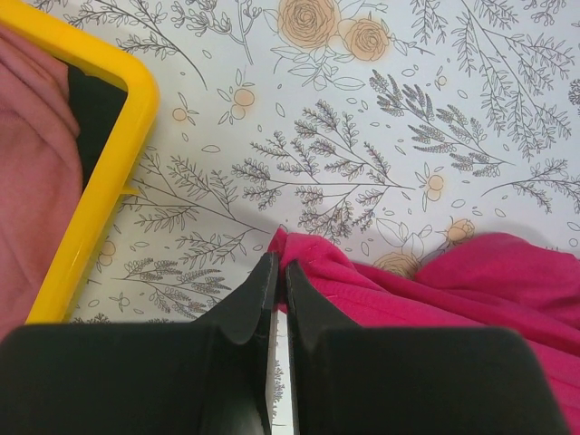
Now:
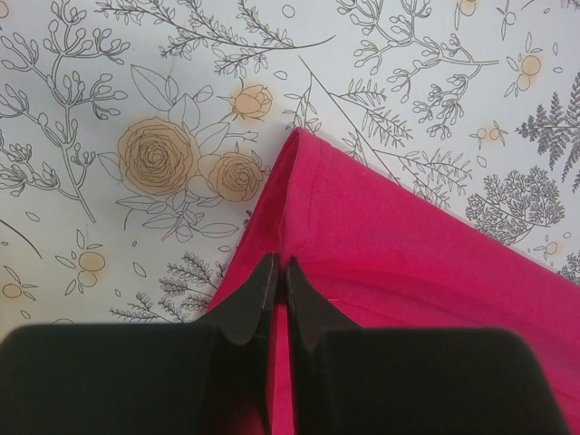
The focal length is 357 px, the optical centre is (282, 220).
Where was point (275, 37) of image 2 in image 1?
out of view
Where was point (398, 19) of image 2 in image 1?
out of view
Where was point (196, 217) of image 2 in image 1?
[331, 70]
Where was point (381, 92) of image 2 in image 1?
out of view
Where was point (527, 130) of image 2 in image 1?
out of view
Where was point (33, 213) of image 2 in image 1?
[207, 51]
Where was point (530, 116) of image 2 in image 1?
out of view
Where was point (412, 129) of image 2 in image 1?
[518, 14]
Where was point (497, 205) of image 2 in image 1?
out of view
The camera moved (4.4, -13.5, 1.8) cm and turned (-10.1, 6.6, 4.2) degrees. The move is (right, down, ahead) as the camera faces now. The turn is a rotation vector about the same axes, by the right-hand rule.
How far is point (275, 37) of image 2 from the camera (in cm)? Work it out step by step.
In image 1: out of view, so can't triangulate
Depth ≈ 17.8 cm
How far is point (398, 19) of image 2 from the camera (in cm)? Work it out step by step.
In image 1: out of view, so can't triangulate
Depth ≈ 18.7 cm
